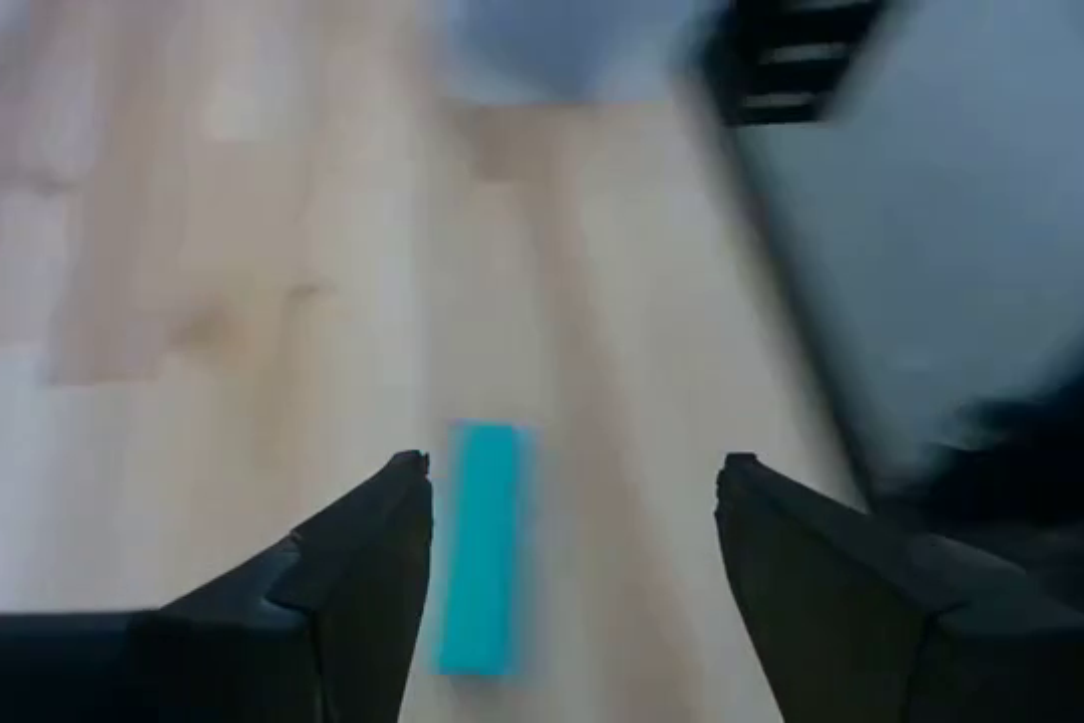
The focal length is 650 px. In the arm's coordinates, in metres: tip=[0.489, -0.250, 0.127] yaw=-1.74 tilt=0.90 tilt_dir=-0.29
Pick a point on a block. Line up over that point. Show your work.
Block: at (480, 543)
Spot straight below the gripper: (505, 605)
Error right in the image ≈ -0.007 m
Error up in the image ≈ 0.019 m
Image right, in the arm's axes = (cos(yaw), sin(yaw)) = (cos(-1.74), sin(-1.74)) = (-0.168, -0.986)
Image up, in the arm's axes = (-sin(yaw), cos(yaw)) = (0.986, -0.168)
Move = error right × image right + error up × image up = -0.007 × (-0.168, -0.986) + 0.019 × (0.986, -0.168) = (0.020, 0.004) m
Goal = tip + move = (0.489, -0.250) + (0.020, 0.004) = (0.509, -0.246) m
Distance to move = √(0.020² + 0.004²) = 0.02040 m
Lined up already (within 0.02 m)? 0.02040 ≥ 0.02, so no
